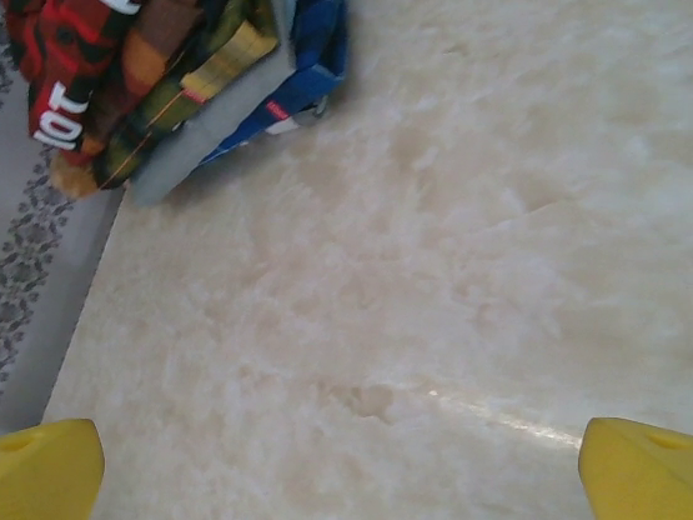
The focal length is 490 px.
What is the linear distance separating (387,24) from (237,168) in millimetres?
229

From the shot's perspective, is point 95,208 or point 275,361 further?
point 95,208

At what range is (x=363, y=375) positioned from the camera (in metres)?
0.393

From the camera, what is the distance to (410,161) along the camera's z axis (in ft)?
1.407

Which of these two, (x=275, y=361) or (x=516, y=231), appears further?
(x=275, y=361)

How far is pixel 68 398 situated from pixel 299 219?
429 mm

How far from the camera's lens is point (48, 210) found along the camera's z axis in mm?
713

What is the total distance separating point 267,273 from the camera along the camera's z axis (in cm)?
49.2

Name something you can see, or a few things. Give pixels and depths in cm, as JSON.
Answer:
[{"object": "marble tabletop", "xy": [438, 265], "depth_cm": 38.2}]

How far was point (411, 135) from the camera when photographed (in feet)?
1.432

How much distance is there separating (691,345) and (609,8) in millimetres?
249

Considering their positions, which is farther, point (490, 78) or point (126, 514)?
point (126, 514)

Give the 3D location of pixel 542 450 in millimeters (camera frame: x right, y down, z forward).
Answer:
(120, 117, 302)

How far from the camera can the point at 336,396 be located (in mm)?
402

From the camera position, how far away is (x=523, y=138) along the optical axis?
37.2cm

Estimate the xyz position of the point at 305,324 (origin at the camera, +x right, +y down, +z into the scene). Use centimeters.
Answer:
(-3.7, 5.8, 44.5)

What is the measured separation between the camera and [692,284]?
11.12 inches

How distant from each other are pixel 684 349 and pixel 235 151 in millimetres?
485
